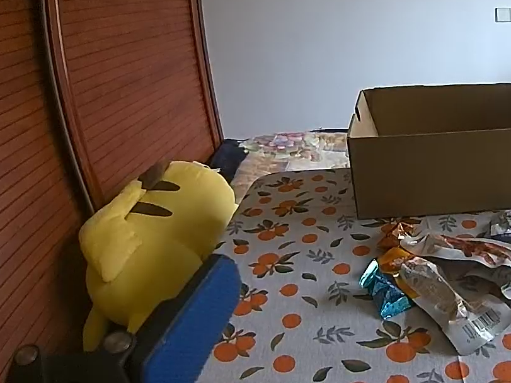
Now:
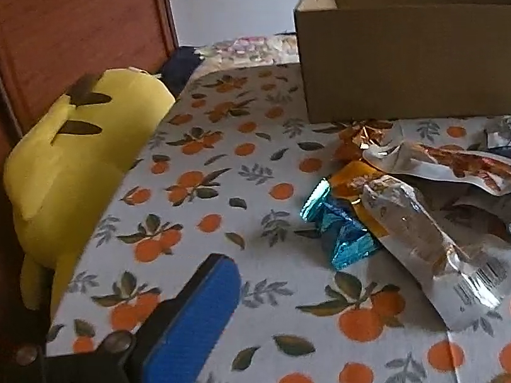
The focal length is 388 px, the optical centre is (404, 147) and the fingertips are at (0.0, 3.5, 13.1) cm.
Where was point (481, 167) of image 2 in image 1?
[483, 249]
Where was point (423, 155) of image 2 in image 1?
[443, 242]
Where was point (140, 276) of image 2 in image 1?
[237, 325]
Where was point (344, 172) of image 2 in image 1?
[387, 255]
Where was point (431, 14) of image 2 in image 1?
[447, 139]
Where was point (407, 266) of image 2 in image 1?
[432, 316]
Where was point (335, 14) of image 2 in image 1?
[377, 141]
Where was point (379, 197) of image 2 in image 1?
[413, 272]
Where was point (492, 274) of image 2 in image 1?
[489, 319]
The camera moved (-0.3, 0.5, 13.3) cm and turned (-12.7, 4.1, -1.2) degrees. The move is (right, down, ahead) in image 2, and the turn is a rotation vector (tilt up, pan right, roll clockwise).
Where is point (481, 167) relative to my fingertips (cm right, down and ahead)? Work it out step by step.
Same point in image 1: (483, 249)
Lens distortion: too large to triangulate
Depth by eye ≈ 29.2 cm
Right of the camera = (x - centre x) × depth / focal length = (481 - 404) × 29.2 / 388 = 5.8 cm
Down from the camera = (y - centre y) × depth / focal length = (167 - 147) × 29.2 / 388 = 1.5 cm
Offset = (right, down, depth) - fingertips = (5.8, 1.5, 29.2) - (0.0, 3.5, 13.1) = (5.8, -2.0, 16.1) cm
Would the fingertips close on that exact spot? no
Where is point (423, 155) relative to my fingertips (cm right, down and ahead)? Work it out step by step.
Same point in image 1: (443, 242)
Lens distortion: too large to triangulate
Depth by eye ≈ 32.2 cm
Right of the camera = (x - centre x) × depth / focal length = (423 - 404) × 32.2 / 388 = 1.6 cm
Down from the camera = (y - centre y) × depth / focal length = (155 - 147) × 32.2 / 388 = 0.7 cm
Offset = (right, down, depth) - fingertips = (1.6, 0.7, 32.2) - (0.0, 3.5, 13.1) = (1.6, -2.8, 19.1) cm
Would the fingertips close on that exact spot? no
